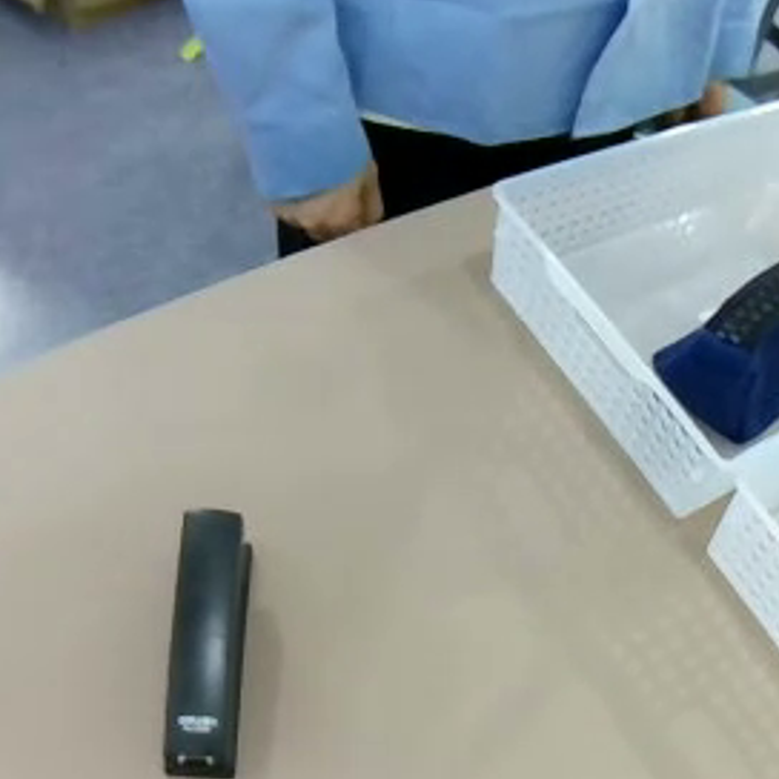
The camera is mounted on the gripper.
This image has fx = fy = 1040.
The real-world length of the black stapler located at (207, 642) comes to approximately 5in.
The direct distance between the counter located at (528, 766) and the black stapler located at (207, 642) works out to 6in.
